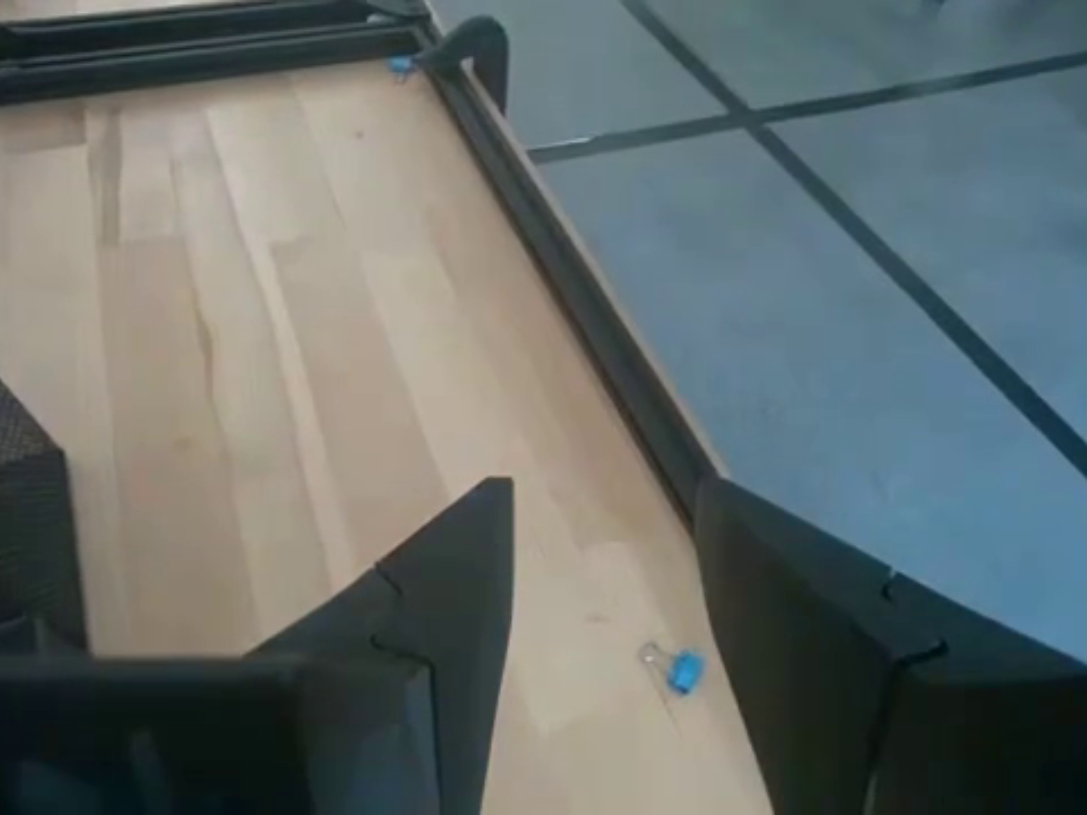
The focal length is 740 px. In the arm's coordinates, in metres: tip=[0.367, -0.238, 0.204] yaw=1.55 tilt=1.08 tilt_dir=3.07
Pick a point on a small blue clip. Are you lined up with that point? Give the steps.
Small blue clip: at (673, 666)
Where the gripper would land, going straight down: below the picture
Offset right in the picture ≈ 0.071 m
Offset up in the picture ≈ 0.060 m
Picture right, in the arm's axes = (cos(yaw), sin(yaw)) = (cos(1.55), sin(1.55)) = (0.021, 1.000)
Picture up, in the arm's axes = (-sin(yaw), cos(yaw)) = (-1.000, 0.021)
Move = offset right * picture right + offset up * picture up = 0.071 * (0.021, 1.000) + 0.060 * (-1.000, 0.021) = (-0.059, 0.072) m
Goal = tip + move = (0.367, -0.238) + (-0.059, 0.072) = (0.308, -0.166) m
Length of the move = sqrt((-0.059)^2 + 0.072^2) = 0.093 m
Lined up (within 0.02 m)? 0.093 >= 0.02, so no
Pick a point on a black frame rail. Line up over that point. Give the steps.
Black frame rail: at (560, 259)
Where the gripper would land, going straight down: below the picture
Offset right in the picture ≈ 0.026 m
Offset up in the picture ≈ 0.290 m
Picture right, in the arm's axes = (cos(yaw), sin(yaw)) = (cos(1.55), sin(1.55)) = (0.021, 1.000)
Picture up, in the arm's axes = (-sin(yaw), cos(yaw)) = (-1.000, 0.021)
Move = offset right * picture right + offset up * picture up = 0.026 * (0.021, 1.000) + 0.290 * (-1.000, 0.021) = (-0.289, 0.032) m
Goal = tip + move = (0.367, -0.238) + (-0.289, 0.032) = (0.078, -0.206) m
Length of the move = sqrt((-0.289)^2 + 0.032^2) = 0.291 m
Lined up already (within 0.02 m)? 0.291 >= 0.02, so no
